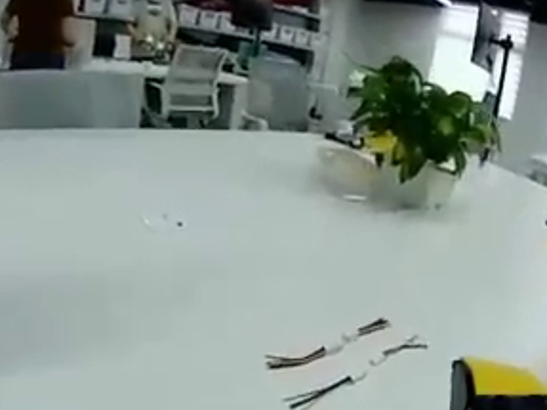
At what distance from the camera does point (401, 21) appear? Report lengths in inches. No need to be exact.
244 inches
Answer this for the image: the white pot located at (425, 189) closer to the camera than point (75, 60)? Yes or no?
yes
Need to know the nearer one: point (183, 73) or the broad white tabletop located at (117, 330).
the broad white tabletop located at (117, 330)
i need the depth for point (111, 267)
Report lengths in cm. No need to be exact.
48 centimeters
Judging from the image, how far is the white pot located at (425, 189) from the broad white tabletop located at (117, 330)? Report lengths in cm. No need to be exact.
74 centimeters
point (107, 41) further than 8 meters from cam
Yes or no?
no
